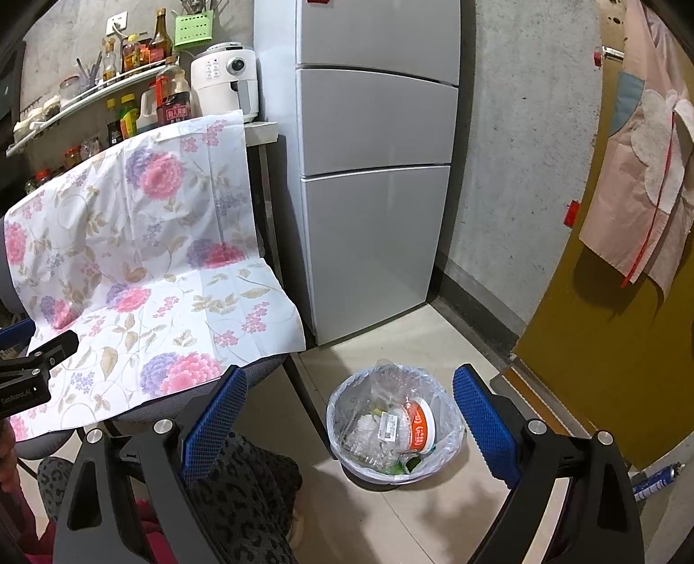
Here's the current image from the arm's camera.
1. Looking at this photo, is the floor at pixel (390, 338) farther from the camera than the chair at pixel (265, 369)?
Yes.
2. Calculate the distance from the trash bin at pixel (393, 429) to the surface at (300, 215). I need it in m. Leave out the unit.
0.562
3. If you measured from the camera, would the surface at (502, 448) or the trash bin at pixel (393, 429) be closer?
surface at (502, 448)
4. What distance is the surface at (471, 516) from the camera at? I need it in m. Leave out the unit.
0.490
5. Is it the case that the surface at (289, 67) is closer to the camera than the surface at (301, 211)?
Yes.
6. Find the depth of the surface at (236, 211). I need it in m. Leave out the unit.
0.589
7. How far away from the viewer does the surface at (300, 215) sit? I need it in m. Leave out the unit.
0.706
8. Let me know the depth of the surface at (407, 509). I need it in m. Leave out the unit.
0.534
